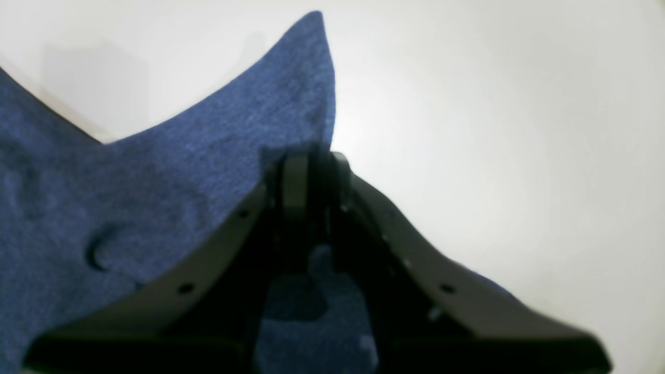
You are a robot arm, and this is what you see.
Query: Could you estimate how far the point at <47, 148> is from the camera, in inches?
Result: Depth: 5.3 in.
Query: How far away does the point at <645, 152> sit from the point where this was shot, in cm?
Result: I'd estimate 15.5 cm.
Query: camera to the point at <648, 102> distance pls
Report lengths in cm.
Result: 15.2 cm from the camera.
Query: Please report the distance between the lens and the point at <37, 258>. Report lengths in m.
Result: Around 0.140 m.
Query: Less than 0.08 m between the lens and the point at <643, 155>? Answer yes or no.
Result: no
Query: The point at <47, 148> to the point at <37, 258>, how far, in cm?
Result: They're about 5.6 cm apart.
